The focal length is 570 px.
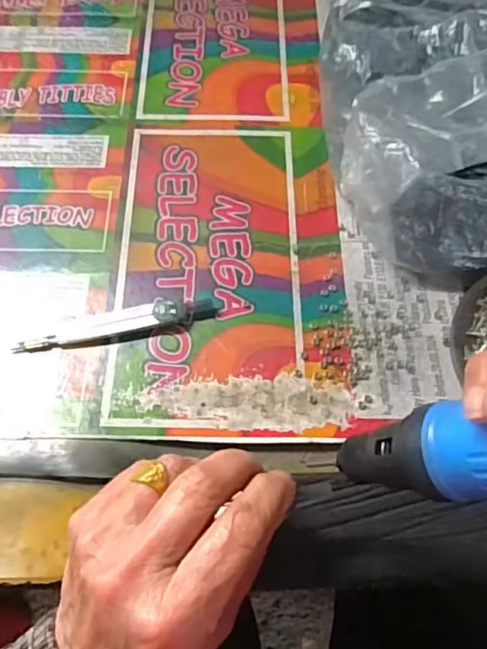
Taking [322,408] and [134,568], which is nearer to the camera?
[134,568]

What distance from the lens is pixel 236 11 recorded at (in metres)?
0.471

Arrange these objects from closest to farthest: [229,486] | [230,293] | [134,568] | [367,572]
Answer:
[134,568] < [229,486] < [367,572] < [230,293]

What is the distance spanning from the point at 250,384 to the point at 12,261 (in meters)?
0.164

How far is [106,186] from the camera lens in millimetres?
380

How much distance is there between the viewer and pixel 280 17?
0.470 metres

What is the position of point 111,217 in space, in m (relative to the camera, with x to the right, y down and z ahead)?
(-0.084, -0.068, 0.367)

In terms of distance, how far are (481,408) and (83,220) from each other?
276mm

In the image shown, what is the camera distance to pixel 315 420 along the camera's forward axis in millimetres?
301

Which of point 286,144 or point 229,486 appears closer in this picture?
point 229,486

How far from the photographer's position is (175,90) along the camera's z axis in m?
0.423

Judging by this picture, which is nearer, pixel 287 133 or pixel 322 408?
pixel 322 408

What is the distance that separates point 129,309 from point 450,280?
0.192m

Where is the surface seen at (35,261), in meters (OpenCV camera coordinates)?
(-0.125, -0.037, 0.347)

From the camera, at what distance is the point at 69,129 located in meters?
0.400

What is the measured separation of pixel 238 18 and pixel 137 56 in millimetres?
91

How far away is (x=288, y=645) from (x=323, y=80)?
29.89 inches

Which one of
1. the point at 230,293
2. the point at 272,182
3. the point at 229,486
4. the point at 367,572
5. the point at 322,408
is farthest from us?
the point at 272,182

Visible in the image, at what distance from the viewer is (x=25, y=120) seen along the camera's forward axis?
1.328ft

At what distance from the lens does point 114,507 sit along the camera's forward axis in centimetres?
22.3

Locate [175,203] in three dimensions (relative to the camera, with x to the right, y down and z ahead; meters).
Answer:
(-0.044, -0.078, 0.373)

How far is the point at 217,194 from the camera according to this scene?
0.378m

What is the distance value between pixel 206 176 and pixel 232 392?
15.5cm
